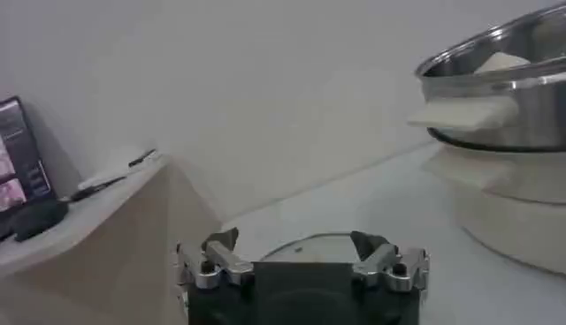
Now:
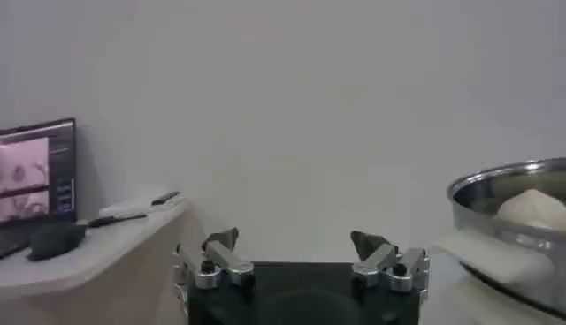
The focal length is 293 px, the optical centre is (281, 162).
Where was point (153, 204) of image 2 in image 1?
[131, 165]
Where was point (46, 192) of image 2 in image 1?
[16, 180]
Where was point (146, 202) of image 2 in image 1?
[123, 166]
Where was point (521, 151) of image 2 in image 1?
[486, 28]
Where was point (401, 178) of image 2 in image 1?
[373, 84]
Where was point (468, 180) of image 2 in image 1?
[435, 60]
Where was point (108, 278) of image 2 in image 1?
[111, 248]
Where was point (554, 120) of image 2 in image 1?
out of view
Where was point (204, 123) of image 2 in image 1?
[160, 70]
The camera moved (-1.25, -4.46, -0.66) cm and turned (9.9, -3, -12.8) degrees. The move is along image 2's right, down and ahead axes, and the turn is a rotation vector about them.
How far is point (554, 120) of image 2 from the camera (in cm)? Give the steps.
Match in image 1: out of view, so can't triangulate
Depth ≈ 57.9 cm
